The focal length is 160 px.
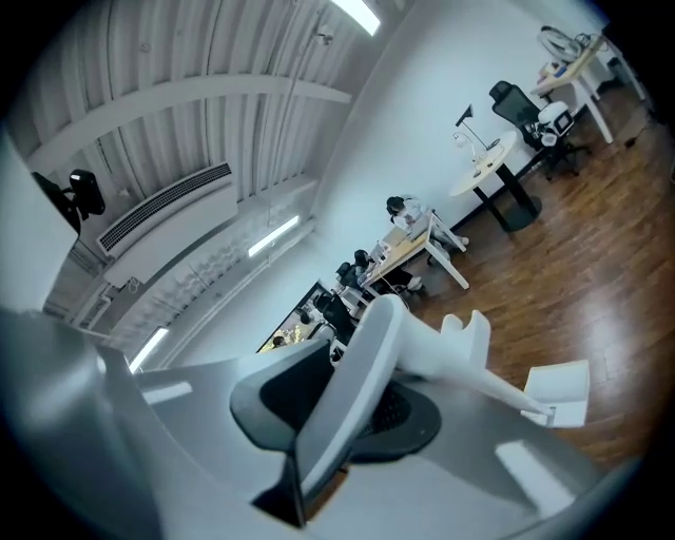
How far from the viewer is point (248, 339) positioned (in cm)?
285.4

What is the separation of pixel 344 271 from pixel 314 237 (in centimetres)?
187.5

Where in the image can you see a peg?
[471, 334]

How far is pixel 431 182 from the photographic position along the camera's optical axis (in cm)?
201.9

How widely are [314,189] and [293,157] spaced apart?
881mm

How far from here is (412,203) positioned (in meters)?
2.247

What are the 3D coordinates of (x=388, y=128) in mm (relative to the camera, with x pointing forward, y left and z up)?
(1792, -702, 1957)

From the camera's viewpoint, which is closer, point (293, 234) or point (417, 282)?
point (417, 282)

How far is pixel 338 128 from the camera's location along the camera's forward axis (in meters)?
2.065

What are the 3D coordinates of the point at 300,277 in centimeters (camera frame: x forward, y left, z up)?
(386.5, 97.1, -30.5)

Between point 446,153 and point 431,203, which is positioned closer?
point 446,153

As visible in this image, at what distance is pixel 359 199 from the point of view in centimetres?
285.0

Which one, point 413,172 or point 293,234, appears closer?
point 413,172

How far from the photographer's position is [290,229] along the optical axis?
342.1 centimetres

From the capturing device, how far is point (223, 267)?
266.1cm

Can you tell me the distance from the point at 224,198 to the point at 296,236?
2035mm

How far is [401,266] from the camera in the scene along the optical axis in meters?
3.375

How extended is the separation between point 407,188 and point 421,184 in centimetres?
22.6
